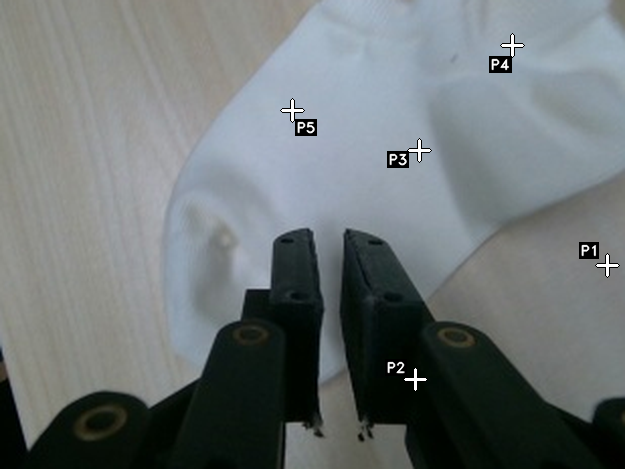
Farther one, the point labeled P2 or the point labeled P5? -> Between the point labeled P2 and the point labeled P5, the one lying at greater depth is the point labeled P5.
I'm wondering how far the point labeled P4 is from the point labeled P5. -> The real-world distance between the point labeled P5 and the point labeled P4 is approximately 2.6 in.
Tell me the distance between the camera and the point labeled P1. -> The distance between the lens and the point labeled P1 is 4.7 in.
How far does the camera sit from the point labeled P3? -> The photo places the point labeled P3 at a depth of 5.1 in.
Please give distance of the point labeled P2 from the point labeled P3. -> In the real scene, the point labeled P2 and the point labeled P3 are separated by 3.0 in, point to point.
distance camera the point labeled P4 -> The depth of the point labeled P4 is 5.1 in.
